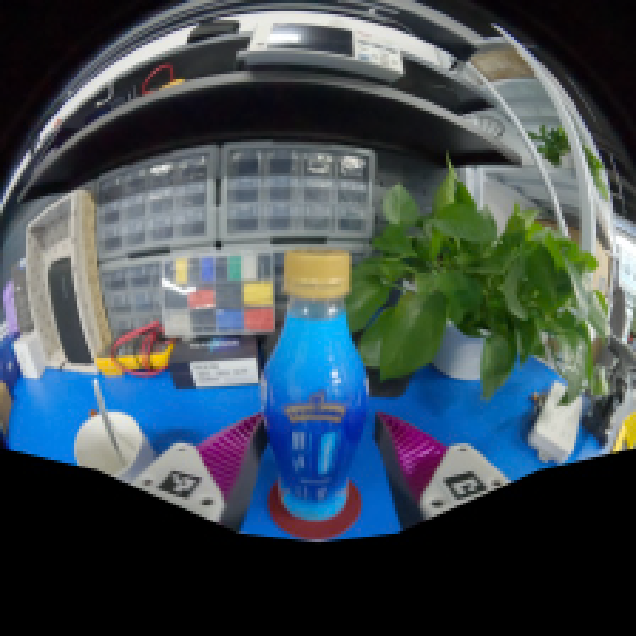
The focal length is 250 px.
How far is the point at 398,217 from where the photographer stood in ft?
0.96

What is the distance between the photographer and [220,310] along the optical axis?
37.3 cm

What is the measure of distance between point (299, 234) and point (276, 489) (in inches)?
15.16

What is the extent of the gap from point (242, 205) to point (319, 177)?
0.14 m

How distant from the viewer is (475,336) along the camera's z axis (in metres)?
0.28

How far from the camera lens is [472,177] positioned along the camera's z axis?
0.52 meters

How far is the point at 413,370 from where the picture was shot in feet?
0.75

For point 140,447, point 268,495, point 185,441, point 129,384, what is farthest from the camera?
point 129,384

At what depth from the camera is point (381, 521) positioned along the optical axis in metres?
0.16

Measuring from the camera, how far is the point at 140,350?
34.2cm

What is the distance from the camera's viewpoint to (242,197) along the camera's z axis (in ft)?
1.21

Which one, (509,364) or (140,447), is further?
(509,364)

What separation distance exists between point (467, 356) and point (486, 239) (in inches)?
7.86

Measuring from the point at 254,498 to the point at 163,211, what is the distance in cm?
44.8

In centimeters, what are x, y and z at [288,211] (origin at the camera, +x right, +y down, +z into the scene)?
(-5.4, -18.1, 39.9)

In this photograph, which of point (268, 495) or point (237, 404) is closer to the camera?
point (268, 495)

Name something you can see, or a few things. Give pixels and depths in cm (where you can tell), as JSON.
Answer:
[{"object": "red round coaster", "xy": [316, 521], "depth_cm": 16.2}, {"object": "blue bottle", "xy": [316, 398], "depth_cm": 9.7}, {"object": "yellow cap", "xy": [319, 276]}, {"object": "colour chart", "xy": [222, 293], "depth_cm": 37.1}, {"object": "blue table", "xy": [72, 404]}, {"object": "leafy green plant", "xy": [469, 285], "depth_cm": 20.2}]

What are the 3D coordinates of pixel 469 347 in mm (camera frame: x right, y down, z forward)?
(233, 48, 332)
